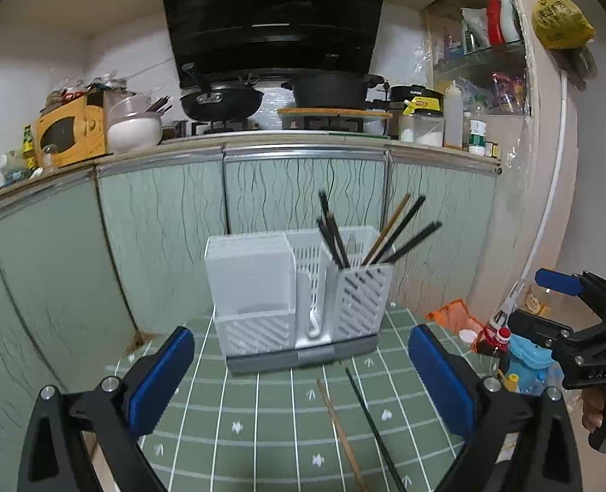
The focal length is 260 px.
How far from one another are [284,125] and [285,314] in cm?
101.2

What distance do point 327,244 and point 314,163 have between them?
46.1 cm

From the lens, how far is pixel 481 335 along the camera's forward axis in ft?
2.036

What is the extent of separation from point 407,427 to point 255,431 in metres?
0.194

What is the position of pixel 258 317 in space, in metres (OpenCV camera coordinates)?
(-0.054, 0.088, 0.309)

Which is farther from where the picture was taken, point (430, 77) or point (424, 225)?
point (430, 77)

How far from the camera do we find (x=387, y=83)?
1.059 meters

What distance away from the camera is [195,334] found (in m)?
0.411

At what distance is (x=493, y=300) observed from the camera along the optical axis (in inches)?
29.18

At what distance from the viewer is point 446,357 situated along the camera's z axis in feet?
0.261

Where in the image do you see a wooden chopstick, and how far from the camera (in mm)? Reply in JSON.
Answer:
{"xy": [346, 447], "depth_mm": 234}

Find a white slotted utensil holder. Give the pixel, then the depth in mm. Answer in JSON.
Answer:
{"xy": [300, 290], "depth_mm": 316}

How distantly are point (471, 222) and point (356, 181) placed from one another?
1.435 feet

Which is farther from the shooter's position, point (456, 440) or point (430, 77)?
point (430, 77)

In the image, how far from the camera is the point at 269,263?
1.002ft

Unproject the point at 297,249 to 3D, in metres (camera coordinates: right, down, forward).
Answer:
(-0.007, 0.005, 0.373)

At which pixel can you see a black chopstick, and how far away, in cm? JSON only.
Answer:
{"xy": [378, 438], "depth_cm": 24.4}

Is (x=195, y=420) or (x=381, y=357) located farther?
(x=381, y=357)

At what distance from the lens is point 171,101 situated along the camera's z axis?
1.041 metres

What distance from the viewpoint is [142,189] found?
65.9 cm

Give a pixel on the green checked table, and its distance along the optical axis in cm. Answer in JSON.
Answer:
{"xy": [266, 434], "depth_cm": 25.3}
